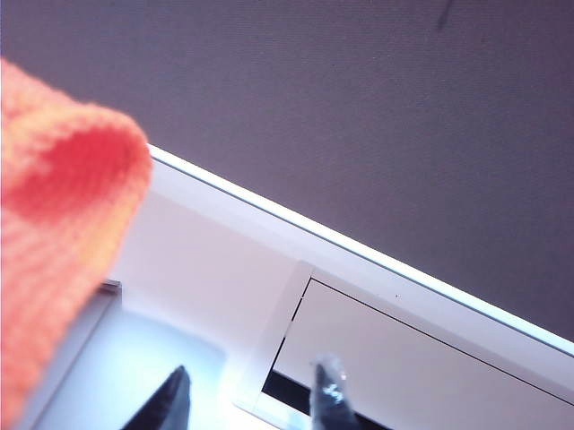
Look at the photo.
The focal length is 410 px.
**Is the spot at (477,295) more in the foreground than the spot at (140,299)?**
no

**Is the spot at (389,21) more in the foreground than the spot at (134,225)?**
yes

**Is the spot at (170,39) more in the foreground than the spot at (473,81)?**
no

